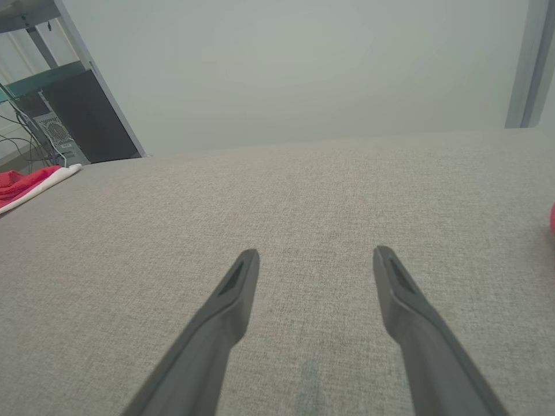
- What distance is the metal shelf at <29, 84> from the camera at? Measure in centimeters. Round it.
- It's about 120cm away.
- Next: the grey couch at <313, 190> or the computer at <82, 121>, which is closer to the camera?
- Pretty sure it's the grey couch.
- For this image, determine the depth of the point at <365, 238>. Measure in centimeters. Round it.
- It's 20cm away.
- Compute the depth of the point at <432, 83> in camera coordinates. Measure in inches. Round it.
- Approximately 22in.
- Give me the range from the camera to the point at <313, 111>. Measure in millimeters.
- Around 682mm.
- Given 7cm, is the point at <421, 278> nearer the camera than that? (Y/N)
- N
